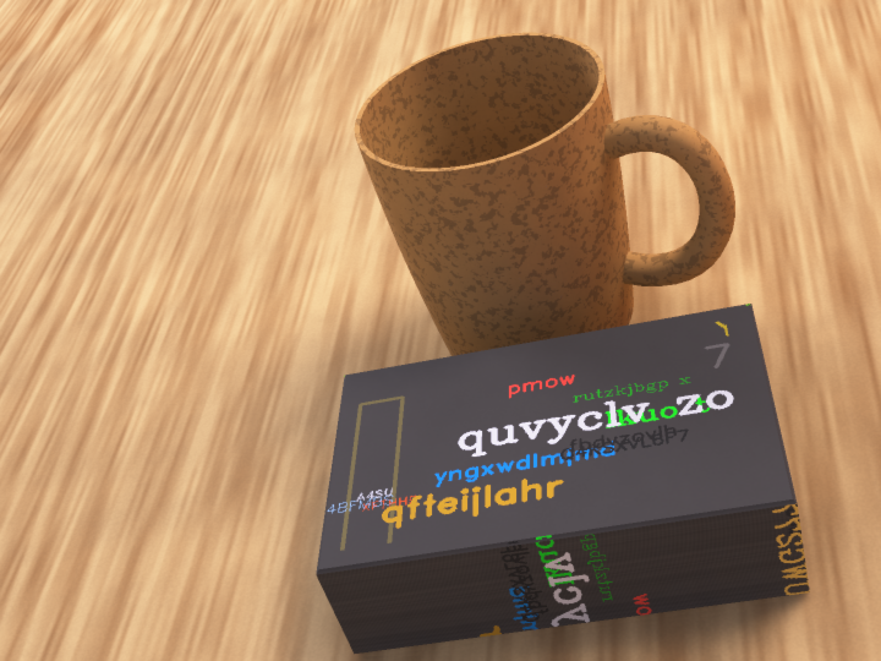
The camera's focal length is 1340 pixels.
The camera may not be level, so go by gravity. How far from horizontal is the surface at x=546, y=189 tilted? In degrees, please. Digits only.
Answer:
88
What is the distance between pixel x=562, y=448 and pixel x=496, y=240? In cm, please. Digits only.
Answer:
6.6
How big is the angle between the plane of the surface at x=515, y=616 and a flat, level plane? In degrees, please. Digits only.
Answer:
90
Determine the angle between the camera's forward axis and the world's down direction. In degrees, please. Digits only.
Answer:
53
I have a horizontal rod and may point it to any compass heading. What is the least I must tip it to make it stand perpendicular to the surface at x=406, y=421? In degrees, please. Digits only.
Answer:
90
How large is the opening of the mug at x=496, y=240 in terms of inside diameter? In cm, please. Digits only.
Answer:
7.0
